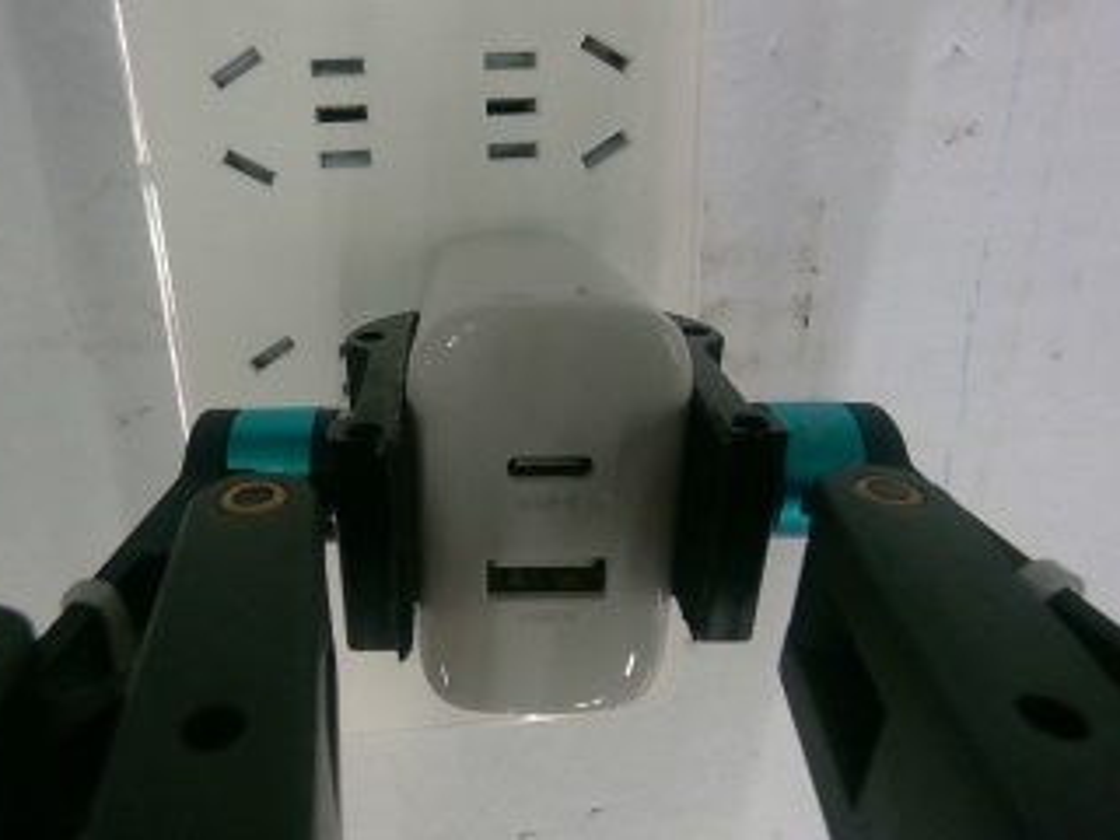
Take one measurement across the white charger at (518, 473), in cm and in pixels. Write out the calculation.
True size ≈ 2.8 cm
Edges: (421, 463), (678, 491)
Size in the image = √((678 − 421)² + (491 − 463)²) = 259 px
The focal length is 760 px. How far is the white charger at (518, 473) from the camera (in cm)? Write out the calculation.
Distance = focal length × true size / size in the image = 760 × 2.8 / 259 = 8.2 cm
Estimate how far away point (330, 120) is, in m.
0.112
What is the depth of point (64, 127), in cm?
13.5
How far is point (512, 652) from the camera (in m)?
0.089
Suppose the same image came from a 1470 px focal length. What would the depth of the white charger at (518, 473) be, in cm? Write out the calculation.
Distance = focal length × true size / size in the image = 1470 × 2.8 / 259 = 15.9 cm
